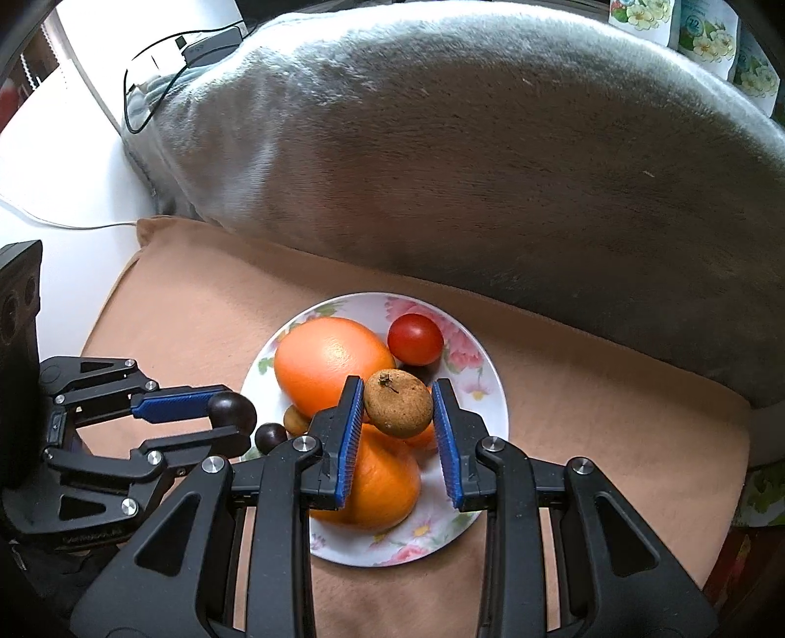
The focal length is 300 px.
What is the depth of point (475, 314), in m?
0.204
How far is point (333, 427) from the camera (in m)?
0.088
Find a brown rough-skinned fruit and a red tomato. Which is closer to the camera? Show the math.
Brown rough-skinned fruit: pixel (399, 404), depth: about 10.7 cm
Red tomato: pixel (415, 339), depth: about 17.1 cm
Compare the depths: 10.7 < 17.1
Closer to the camera: brown rough-skinned fruit
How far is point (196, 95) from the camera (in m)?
0.144
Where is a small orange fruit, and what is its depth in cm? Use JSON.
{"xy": [323, 351], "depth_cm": 16.0}
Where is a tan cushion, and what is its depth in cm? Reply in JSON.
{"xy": [202, 295], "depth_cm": 29.2}
